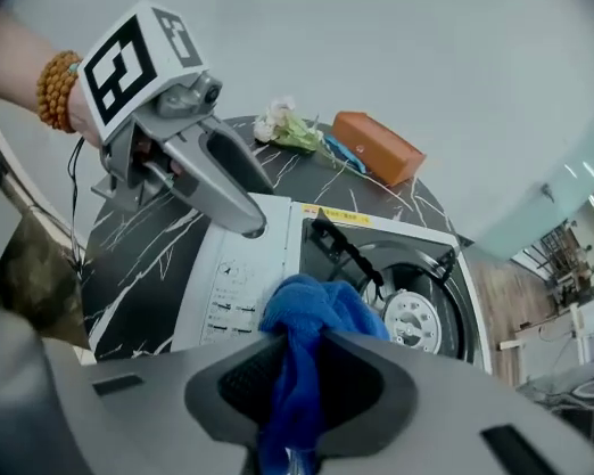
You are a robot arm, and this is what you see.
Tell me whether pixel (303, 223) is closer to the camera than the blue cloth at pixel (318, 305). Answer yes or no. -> No.
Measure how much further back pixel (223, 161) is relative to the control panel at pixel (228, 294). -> Approximately 0.054 metres.
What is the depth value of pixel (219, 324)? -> Approximately 0.107 metres.
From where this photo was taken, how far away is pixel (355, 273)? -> Approximately 0.146 metres.
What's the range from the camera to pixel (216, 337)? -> Approximately 0.101 metres.
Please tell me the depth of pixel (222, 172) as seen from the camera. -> Approximately 0.125 metres.
